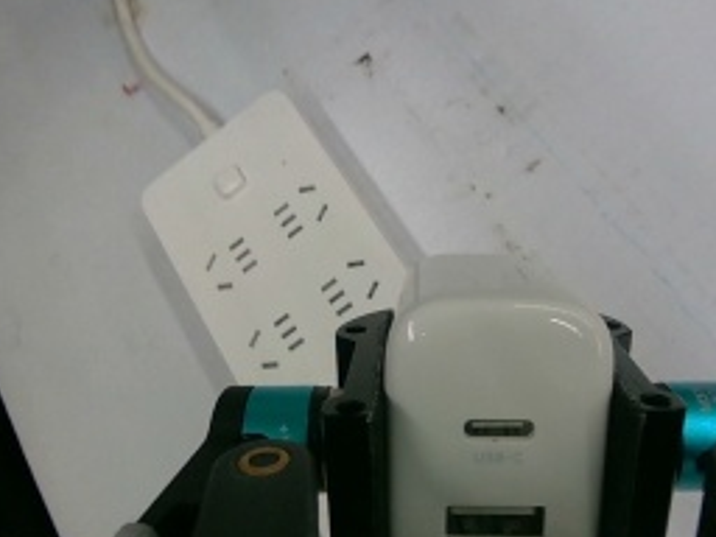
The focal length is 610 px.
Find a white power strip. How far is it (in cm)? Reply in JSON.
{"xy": [289, 264], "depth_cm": 25.7}
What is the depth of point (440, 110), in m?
0.28
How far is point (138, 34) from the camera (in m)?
0.34
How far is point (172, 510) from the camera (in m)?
0.07
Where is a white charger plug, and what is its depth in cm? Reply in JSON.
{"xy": [499, 351], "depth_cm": 8.1}
